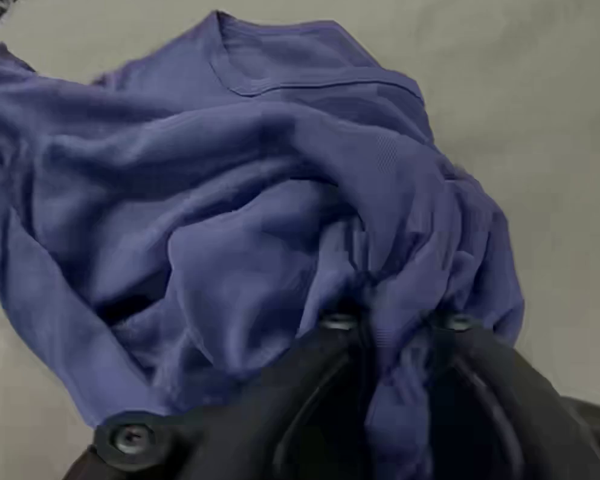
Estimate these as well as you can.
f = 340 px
the point at (x=98, y=115) z-depth: 15.4 centimetres
the point at (x=273, y=300)–the point at (x=543, y=101) distance: 15.9 centimetres
3D dist the point at (x=98, y=115) to the point at (x=197, y=282): 11.3 centimetres
the point at (x=273, y=300) distance from viewpoint: 10.3 centimetres
